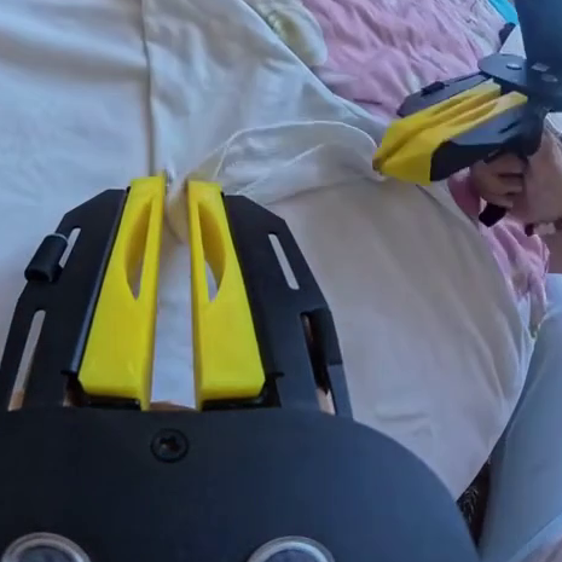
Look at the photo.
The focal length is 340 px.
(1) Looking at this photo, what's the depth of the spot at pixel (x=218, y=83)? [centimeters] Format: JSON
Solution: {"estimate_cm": 18.8}
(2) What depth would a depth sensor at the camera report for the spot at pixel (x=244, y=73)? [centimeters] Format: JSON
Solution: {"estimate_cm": 19.8}
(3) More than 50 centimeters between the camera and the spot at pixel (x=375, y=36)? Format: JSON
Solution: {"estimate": false}
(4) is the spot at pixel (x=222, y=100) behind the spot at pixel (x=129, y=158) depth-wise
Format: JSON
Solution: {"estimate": true}
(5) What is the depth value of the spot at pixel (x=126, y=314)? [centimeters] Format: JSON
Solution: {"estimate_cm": 7.3}
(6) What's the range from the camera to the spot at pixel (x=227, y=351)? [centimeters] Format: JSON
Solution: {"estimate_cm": 7.4}
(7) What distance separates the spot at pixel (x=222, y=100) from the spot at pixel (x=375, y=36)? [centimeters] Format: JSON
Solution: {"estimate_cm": 22.1}
